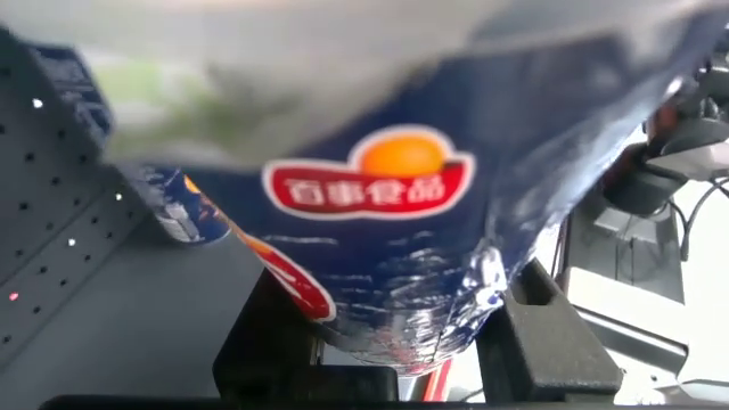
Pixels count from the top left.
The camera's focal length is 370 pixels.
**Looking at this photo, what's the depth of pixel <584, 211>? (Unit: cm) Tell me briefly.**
Approximately 46.6 cm.

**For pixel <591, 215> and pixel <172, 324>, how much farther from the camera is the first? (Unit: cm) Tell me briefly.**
Around 17.1 cm deeper.

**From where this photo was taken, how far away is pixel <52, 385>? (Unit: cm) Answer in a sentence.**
Its depth is about 25.8 cm.

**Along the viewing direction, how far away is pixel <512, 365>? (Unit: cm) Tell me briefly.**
7.0 cm from the camera.

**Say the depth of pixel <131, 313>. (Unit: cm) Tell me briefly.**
Looks like 29.3 cm.

